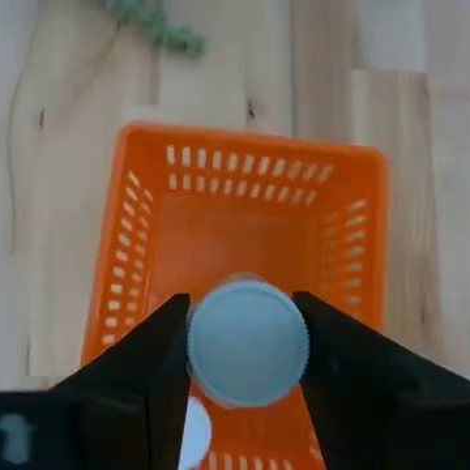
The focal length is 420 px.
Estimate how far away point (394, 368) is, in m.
0.065
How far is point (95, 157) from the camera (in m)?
0.233
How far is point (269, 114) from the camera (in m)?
0.239
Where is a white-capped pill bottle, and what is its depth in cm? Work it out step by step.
Pixel: (244, 342)
Endpoints: (248, 278), (248, 406)
Apparent size = 406 - 278 = 128 px
True size ≈ 2.7 cm
Distance = focal length * true size / apparent size = 420 * 2.7 / 128 = 8.9 cm
